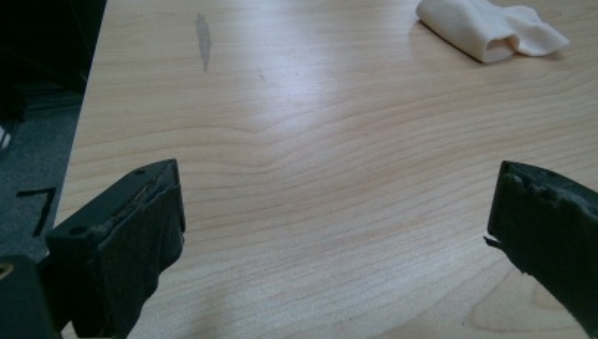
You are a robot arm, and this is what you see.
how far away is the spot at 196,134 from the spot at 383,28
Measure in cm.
18.9 centimeters
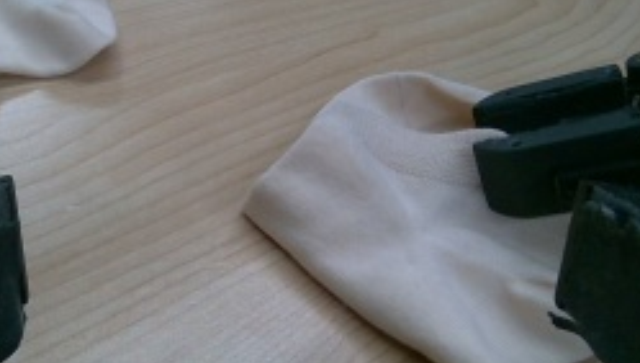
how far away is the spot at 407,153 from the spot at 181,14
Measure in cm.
12.5 centimeters
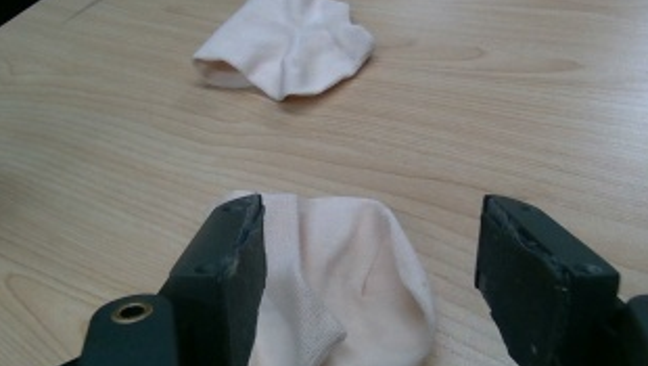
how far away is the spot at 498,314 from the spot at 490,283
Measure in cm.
0.7 centimeters
